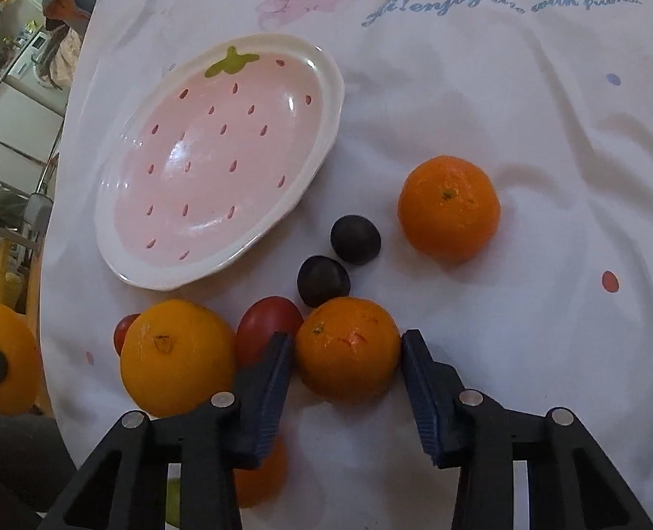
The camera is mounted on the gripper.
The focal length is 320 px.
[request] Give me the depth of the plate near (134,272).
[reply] Approximately 0.164 meters.
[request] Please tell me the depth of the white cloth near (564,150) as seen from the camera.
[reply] Approximately 0.117 meters.
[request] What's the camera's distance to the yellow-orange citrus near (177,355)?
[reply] Approximately 0.120 meters.
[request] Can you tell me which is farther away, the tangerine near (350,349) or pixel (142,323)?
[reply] Pixel (142,323).
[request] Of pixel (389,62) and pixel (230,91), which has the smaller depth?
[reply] Pixel (389,62).
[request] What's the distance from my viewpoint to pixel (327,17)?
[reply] Approximately 0.199 meters.
